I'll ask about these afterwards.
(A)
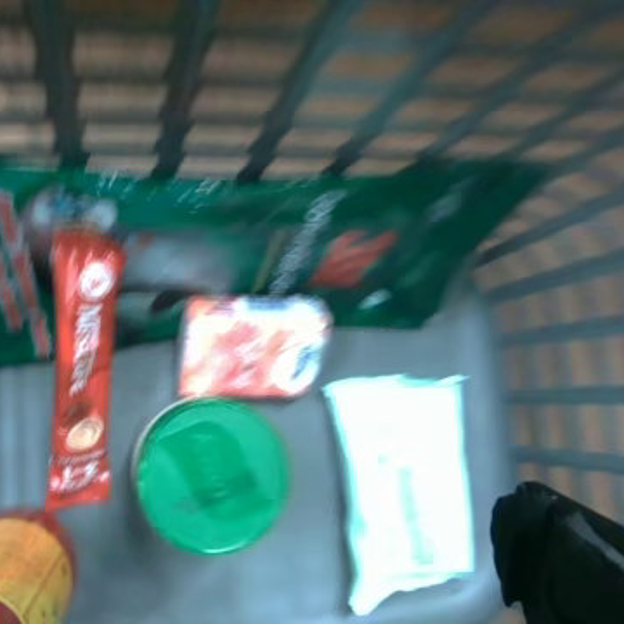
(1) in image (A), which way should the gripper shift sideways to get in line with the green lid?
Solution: left
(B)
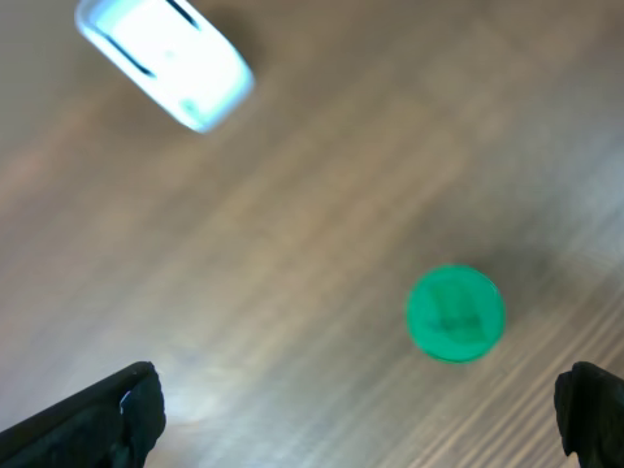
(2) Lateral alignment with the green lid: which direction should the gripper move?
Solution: right
